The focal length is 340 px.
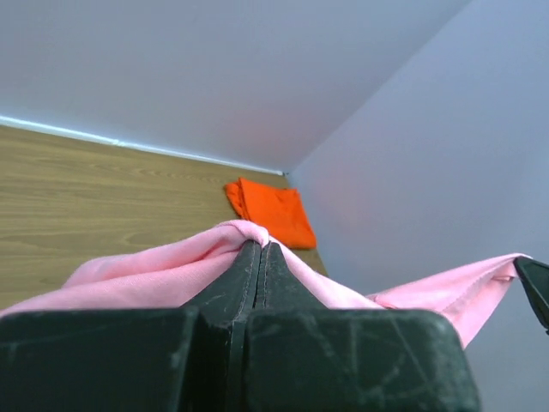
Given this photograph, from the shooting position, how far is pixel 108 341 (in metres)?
0.033

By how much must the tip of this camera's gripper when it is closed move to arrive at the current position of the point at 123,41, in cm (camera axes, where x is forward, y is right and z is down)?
(41.9, -25.7, -30.6)

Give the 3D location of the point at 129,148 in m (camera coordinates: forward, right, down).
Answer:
(0.756, -0.335, -0.142)

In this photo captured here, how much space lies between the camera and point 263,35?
652 mm

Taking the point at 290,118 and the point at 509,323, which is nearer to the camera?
the point at 509,323

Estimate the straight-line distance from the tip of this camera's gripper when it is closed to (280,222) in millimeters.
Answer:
761

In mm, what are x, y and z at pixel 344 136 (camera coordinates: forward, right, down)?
(996, 200, -220)

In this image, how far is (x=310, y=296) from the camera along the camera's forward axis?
0.280 feet

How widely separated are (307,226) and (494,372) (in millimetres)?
547

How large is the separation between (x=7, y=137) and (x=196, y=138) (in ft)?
1.242

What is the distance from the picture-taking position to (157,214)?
2.318ft

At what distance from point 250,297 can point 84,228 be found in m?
0.606

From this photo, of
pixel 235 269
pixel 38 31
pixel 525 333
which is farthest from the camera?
pixel 525 333

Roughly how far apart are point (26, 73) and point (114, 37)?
16.1 cm

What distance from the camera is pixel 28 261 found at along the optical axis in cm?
50.7

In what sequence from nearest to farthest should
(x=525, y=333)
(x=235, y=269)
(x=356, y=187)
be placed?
(x=235, y=269)
(x=525, y=333)
(x=356, y=187)

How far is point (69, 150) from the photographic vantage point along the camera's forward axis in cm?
65.5

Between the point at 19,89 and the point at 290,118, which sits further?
the point at 290,118

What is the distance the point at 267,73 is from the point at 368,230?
491mm

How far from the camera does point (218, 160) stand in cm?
93.2

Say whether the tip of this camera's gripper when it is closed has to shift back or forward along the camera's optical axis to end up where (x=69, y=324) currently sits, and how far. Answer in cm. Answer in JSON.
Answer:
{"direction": "back", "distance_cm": 11.6}

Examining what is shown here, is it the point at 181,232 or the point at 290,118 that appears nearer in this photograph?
the point at 181,232

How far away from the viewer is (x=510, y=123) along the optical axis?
2.287 feet

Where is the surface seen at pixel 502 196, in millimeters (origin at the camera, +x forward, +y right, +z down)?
(705, 478, -31)

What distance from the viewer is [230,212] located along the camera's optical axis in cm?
85.1

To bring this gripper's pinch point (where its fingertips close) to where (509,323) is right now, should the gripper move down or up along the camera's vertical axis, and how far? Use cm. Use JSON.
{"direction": "down", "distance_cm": 20.6}

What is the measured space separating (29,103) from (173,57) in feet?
0.902
